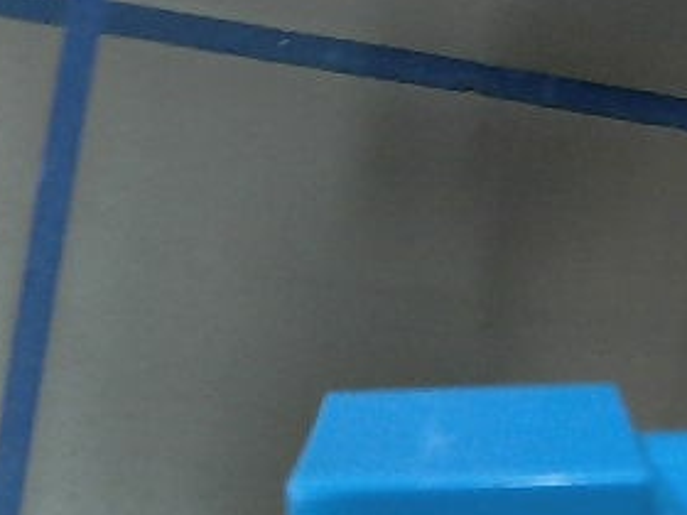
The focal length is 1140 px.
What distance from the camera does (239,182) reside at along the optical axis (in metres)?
0.353

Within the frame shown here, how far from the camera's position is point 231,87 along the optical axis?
35.0cm

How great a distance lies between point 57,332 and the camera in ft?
1.171

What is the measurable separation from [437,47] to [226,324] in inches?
4.23

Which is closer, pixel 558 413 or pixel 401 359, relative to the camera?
pixel 558 413

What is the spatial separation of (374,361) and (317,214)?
0.050m

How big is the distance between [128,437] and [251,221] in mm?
75

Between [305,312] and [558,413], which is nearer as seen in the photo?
[558,413]

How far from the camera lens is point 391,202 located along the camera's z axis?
35.6cm

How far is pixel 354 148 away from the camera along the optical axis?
0.353m

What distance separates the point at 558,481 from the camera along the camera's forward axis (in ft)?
0.382

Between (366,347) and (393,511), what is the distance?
243mm

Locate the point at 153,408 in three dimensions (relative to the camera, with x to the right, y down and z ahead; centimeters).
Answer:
(-5.7, 4.5, 36.1)

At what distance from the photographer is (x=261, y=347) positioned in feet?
1.181

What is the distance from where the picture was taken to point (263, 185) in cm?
35.4

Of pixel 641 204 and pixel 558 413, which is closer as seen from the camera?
pixel 558 413

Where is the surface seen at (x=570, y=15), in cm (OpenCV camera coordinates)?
(7.1, -7.6, 35.1)

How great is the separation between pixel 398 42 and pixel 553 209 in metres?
0.072

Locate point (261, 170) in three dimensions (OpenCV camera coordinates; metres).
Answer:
(-0.025, -0.027, 0.353)

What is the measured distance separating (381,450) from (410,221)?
0.232 m

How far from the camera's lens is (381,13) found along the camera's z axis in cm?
34.8
